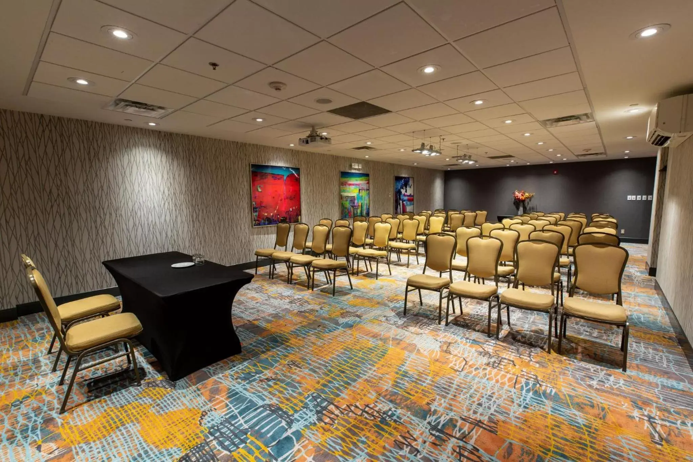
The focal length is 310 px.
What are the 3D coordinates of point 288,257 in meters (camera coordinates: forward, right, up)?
(6.13, -1.14, -0.51)

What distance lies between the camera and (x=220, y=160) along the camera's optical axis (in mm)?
6914

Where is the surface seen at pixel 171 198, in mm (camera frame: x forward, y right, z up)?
(6133, -3453, 642)

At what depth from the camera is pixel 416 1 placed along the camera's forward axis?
210cm

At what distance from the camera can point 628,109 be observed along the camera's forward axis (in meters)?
4.73

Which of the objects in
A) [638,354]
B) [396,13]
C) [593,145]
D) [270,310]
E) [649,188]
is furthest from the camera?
[649,188]

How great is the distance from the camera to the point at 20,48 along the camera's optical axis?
260 cm

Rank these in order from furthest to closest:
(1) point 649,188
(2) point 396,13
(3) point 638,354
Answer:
1. (1) point 649,188
2. (3) point 638,354
3. (2) point 396,13

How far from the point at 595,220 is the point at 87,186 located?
10555mm

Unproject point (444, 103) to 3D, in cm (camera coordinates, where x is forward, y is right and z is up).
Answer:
(445, 141, 182)

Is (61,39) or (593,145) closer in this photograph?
(61,39)

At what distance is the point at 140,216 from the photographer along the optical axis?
18.8 feet

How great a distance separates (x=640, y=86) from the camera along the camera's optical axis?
12.1 feet

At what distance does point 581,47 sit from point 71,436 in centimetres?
511

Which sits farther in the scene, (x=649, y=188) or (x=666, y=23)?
(x=649, y=188)

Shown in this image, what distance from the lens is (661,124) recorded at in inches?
148

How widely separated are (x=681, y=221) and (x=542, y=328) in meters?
2.82

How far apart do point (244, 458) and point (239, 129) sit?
533cm

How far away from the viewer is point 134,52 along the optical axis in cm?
276

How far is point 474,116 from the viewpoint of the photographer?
5.17 metres

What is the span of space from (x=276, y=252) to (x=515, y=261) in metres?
4.38

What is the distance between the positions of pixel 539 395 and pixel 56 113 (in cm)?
712

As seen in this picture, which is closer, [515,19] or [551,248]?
[515,19]
